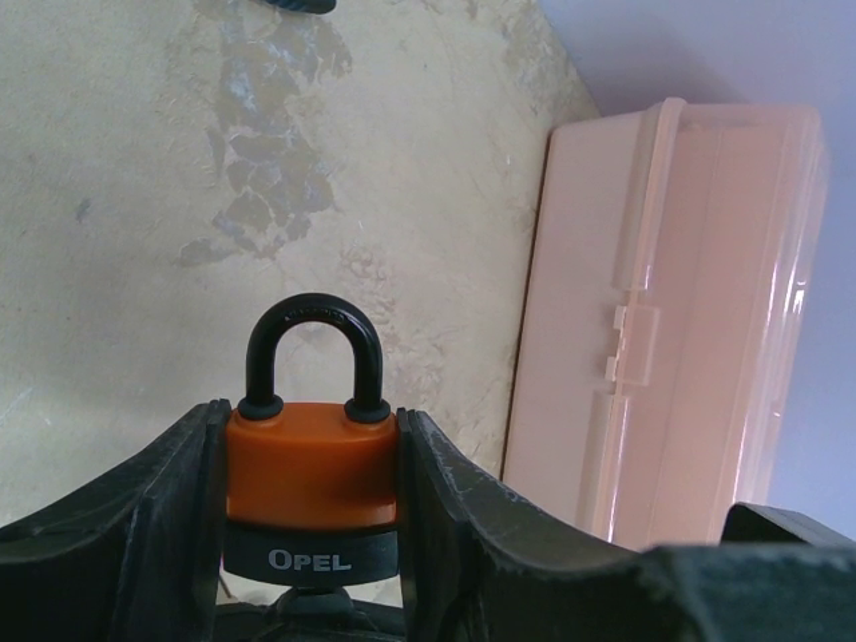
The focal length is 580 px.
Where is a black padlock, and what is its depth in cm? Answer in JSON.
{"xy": [310, 451], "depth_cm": 13.1}
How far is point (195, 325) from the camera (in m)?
0.305
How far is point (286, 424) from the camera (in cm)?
13.5
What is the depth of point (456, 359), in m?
0.510
